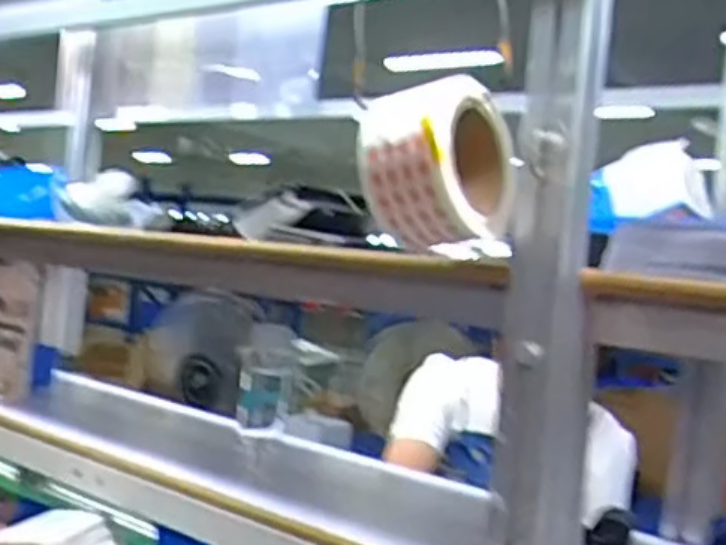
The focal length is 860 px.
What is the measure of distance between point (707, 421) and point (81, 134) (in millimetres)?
1211

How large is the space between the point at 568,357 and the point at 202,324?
5.397 ft

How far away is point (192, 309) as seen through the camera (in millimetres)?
2180

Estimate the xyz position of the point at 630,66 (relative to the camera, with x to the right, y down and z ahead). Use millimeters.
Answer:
(351, -269, 1126)

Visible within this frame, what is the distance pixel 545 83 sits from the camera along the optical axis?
0.61 meters

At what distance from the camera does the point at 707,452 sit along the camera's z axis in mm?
877

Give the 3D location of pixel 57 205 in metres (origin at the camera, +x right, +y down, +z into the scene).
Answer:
(-0.480, -0.105, 1.365)

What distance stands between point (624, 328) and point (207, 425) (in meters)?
0.67

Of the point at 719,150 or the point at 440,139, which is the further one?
the point at 719,150

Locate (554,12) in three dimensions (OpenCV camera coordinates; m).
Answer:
(0.134, -0.182, 0.605)

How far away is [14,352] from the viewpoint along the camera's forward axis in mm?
1225

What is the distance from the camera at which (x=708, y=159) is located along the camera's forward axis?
2.994 ft

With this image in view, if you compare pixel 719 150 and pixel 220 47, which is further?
pixel 220 47

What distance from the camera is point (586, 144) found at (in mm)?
604

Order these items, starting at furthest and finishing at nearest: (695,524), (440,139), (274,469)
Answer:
(274,469)
(695,524)
(440,139)

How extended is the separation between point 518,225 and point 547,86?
0.10 meters

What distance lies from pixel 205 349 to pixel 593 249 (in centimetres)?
164.3

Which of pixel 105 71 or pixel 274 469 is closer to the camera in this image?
pixel 274 469

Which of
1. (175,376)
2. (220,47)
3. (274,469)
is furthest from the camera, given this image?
(175,376)

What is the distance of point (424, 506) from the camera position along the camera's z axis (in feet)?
3.32

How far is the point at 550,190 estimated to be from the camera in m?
0.60

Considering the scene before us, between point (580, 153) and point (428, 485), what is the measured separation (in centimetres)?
53.7

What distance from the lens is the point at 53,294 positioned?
63.57 inches
